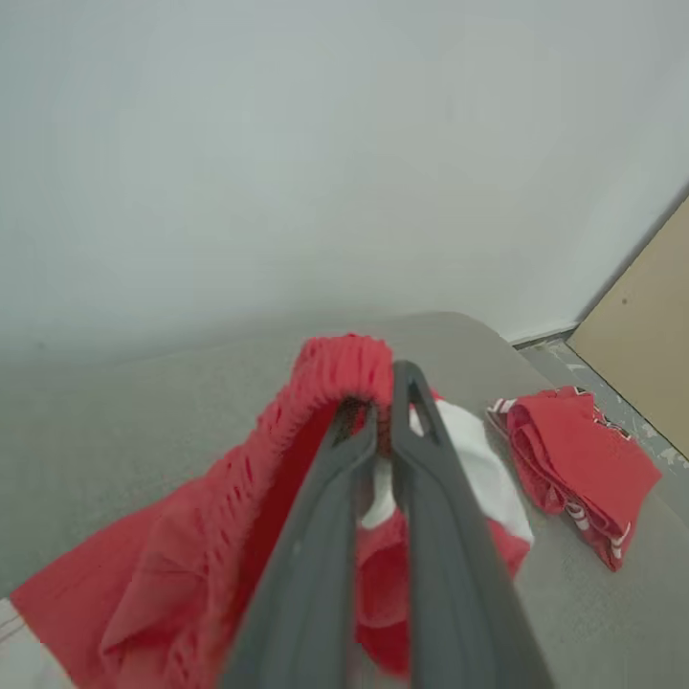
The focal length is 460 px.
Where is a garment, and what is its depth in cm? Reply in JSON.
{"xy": [588, 472], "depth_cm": 45.5}
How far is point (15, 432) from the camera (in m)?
0.327
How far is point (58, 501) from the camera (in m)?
0.296
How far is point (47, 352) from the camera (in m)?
0.442
